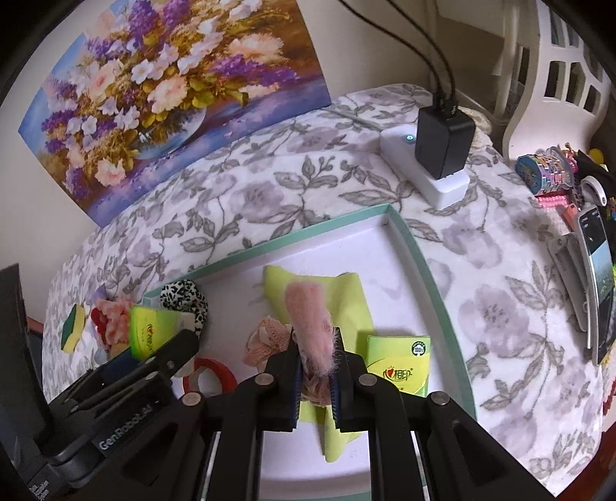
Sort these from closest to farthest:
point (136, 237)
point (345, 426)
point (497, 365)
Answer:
point (345, 426) < point (497, 365) < point (136, 237)

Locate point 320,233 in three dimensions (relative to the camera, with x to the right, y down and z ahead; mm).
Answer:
(8, -35, 215)

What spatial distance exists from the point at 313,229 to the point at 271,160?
161 millimetres

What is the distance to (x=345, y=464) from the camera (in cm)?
14.5

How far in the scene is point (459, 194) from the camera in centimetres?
20.3

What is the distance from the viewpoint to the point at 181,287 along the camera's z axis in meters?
0.22

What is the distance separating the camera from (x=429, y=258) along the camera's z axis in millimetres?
200

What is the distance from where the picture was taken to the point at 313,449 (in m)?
0.16

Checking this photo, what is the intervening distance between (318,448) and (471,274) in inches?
8.00

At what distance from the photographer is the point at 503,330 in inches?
6.12

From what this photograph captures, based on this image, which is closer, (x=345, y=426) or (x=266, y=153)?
(x=345, y=426)

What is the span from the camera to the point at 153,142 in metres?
0.31

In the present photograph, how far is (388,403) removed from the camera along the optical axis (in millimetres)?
64

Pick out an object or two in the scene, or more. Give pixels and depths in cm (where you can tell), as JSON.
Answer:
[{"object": "pink fuzzy scrunchie", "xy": [310, 322], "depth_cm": 9.7}, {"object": "peach lace scrunchie", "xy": [266, 339]}, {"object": "small green tissue pack", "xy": [400, 364], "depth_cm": 14.9}]

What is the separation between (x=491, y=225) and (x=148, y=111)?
0.52 m

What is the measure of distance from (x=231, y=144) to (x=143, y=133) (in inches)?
6.80

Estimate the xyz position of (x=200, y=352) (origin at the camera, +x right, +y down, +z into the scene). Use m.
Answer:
(-0.115, 0.084, 0.216)

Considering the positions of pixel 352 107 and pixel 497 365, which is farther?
pixel 352 107
